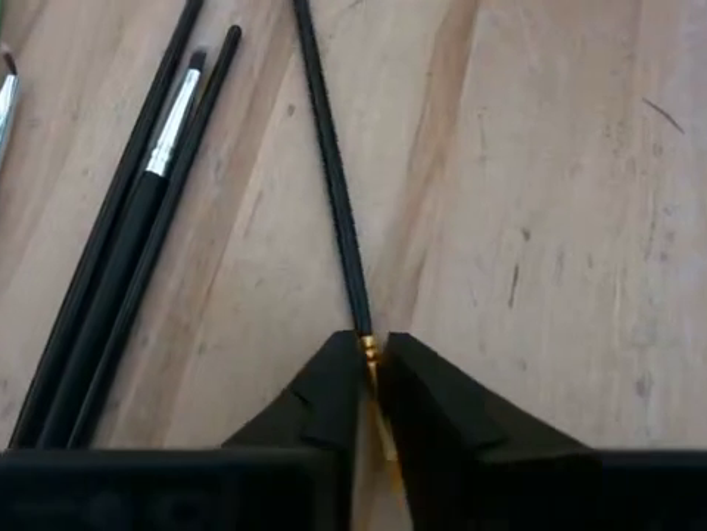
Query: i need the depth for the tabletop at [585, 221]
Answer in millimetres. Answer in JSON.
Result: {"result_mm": 107}
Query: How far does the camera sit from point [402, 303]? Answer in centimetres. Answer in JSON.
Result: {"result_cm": 9.9}
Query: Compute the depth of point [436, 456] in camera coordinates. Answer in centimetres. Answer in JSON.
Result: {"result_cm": 7.1}
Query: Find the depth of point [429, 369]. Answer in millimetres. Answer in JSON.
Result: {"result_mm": 83}
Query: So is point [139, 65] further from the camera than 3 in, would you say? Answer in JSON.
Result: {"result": true}
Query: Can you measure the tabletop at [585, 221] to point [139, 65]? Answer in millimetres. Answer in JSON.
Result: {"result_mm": 104}
